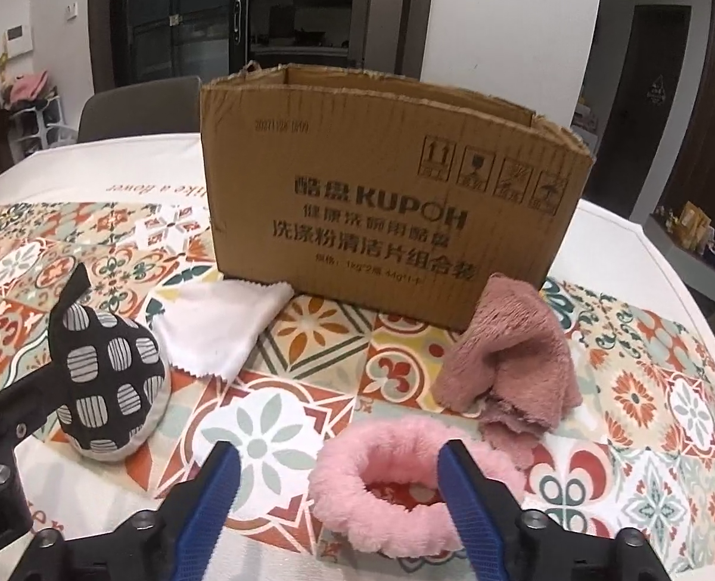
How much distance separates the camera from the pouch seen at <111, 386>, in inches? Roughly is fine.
6 in
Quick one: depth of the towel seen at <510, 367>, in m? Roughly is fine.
0.20 m
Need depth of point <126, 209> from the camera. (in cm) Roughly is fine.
38 cm
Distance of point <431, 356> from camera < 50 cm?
yep
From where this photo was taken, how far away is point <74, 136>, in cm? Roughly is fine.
133 cm
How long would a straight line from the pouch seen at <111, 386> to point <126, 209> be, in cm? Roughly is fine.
31 cm
